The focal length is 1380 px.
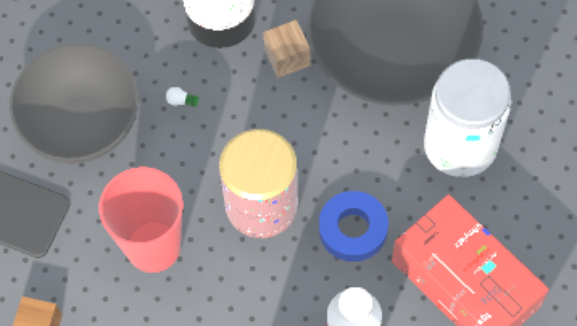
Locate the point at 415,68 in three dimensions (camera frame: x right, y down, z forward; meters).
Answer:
(0.132, -0.099, 1.478)

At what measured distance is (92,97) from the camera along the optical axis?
1472mm

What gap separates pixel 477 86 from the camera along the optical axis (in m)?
1.33

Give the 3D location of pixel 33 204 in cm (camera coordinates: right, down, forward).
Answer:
(-26.4, 4.2, 141.9)

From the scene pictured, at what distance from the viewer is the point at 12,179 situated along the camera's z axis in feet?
4.69

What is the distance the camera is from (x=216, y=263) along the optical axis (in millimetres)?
1398

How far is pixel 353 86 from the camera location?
1.46 m

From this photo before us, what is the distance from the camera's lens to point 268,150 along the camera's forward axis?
4.354 feet

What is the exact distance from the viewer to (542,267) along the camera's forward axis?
1.39 metres

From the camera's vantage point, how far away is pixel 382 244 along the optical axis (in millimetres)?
1398

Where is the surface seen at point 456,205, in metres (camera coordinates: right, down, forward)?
(0.163, 0.042, 1.355)

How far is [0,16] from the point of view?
151.9 centimetres
